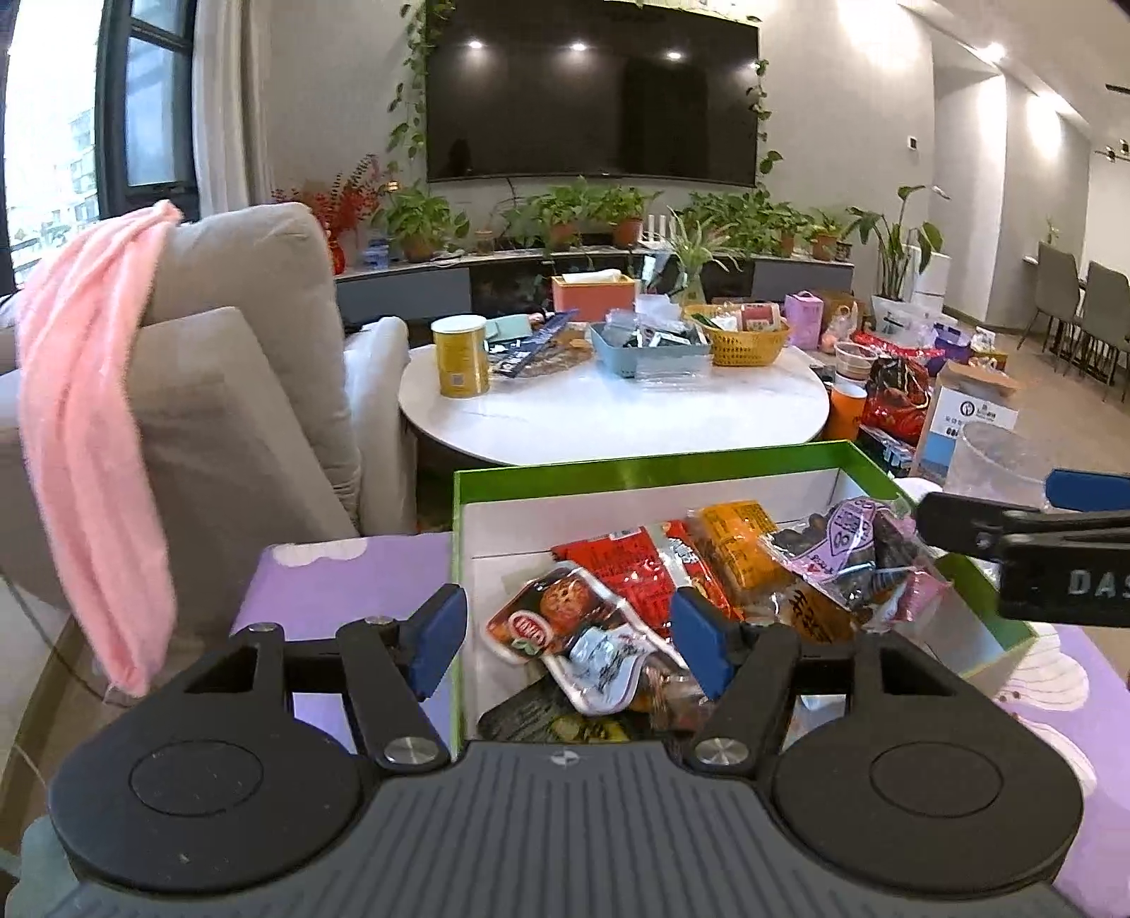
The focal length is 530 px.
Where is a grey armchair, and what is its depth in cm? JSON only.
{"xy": [272, 425], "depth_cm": 36.4}
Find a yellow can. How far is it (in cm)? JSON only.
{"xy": [460, 336], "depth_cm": 77.1}
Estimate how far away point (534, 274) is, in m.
2.144
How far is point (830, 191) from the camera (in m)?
2.323
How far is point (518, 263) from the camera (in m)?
2.109
